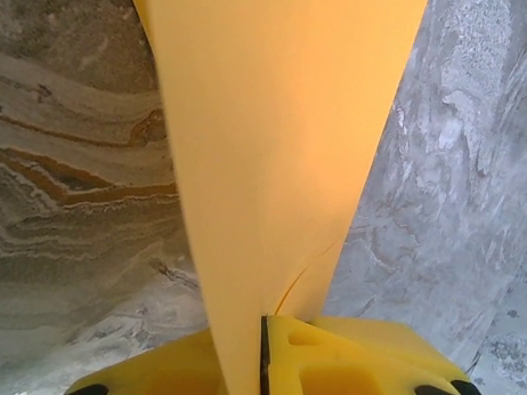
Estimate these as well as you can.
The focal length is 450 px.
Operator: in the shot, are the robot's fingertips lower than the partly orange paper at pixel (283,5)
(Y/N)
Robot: Y.
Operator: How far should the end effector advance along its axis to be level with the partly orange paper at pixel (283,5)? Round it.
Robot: Around 3 cm forward.
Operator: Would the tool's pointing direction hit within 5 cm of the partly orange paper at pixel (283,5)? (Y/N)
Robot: N
